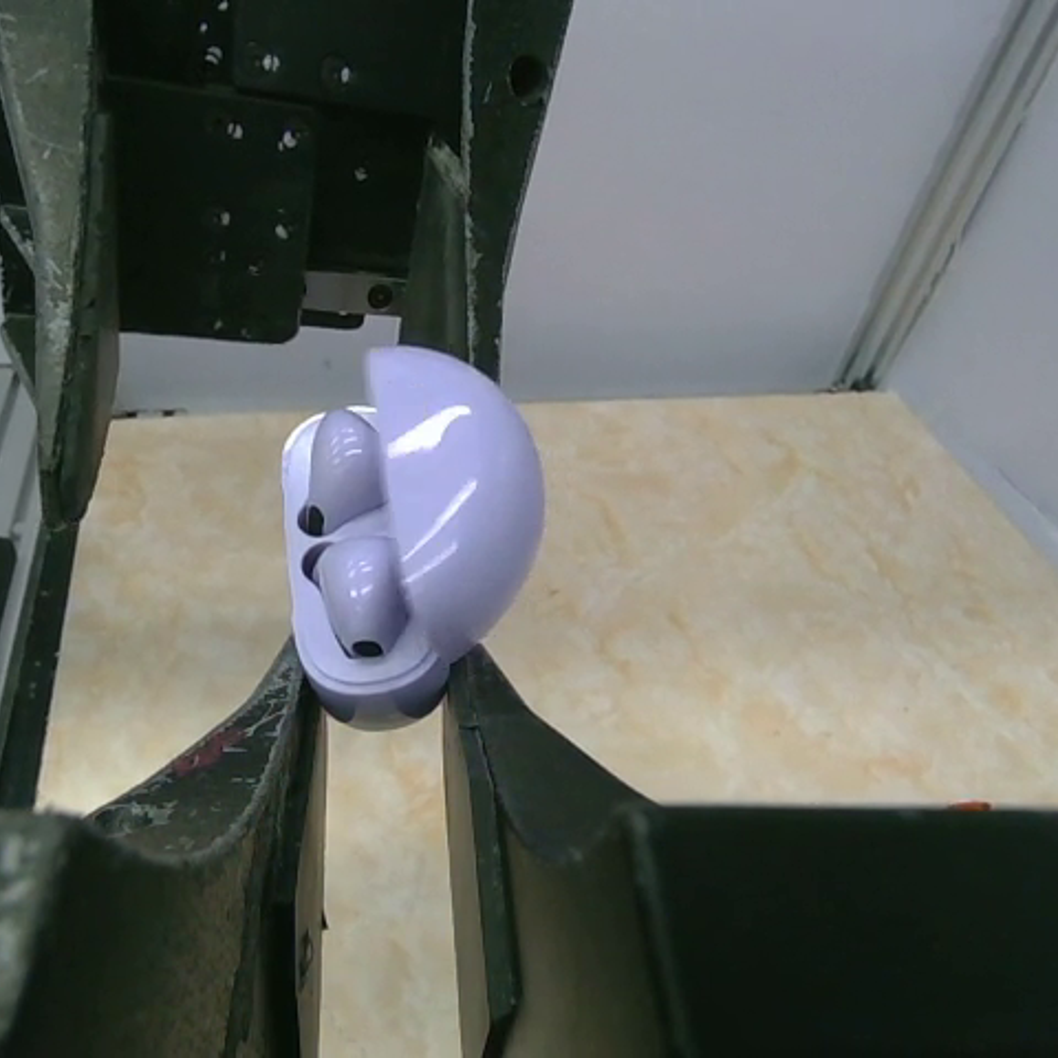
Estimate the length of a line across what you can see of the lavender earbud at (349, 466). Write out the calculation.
Real size ≈ 1.6 cm
Edge pixels: (339, 528), (358, 415)
Size in the image = √((358 − 339)² + (528 − 415)²) = 115 px
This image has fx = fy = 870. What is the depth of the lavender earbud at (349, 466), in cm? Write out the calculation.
Depth = focal length × real size / size in the image = 870 × 1.6 / 115 = 12.1 cm
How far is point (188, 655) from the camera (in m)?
0.525
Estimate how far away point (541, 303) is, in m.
0.753
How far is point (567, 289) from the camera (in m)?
0.748
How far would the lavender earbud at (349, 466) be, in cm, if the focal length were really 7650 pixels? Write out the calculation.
Depth = focal length × real size / size in the image = 7650 × 1.6 / 115 = 106.4 cm
